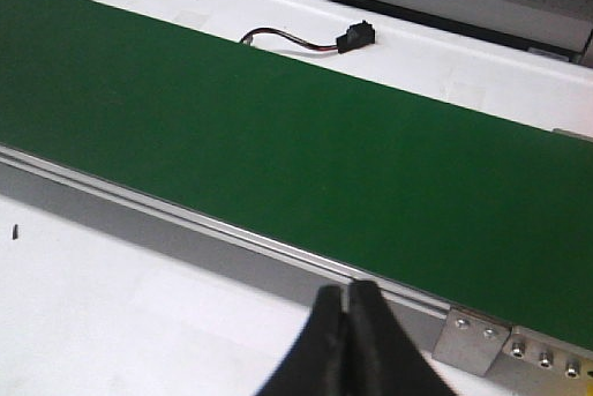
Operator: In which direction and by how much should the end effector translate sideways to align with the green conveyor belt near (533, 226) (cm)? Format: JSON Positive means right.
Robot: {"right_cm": 10.9}
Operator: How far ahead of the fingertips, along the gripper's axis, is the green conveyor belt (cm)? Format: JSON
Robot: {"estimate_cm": 21.2}
